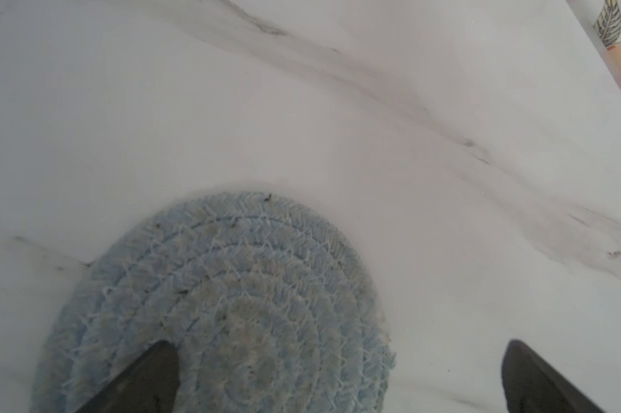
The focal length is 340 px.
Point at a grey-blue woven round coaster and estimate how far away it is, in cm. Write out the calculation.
Pixel: (237, 278)
Edges: (68, 302), (387, 376)
Apparent size = sqrt((387 - 68)^2 + (376 - 302)^2) = 327 px
Physical size ≈ 10.8 cm
Distance from the camera = focal length * physical size / apparent size = 340 * 10.8 / 327 = 11.2 cm
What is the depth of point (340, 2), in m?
0.144
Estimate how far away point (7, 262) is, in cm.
9.2
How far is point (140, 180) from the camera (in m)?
0.107
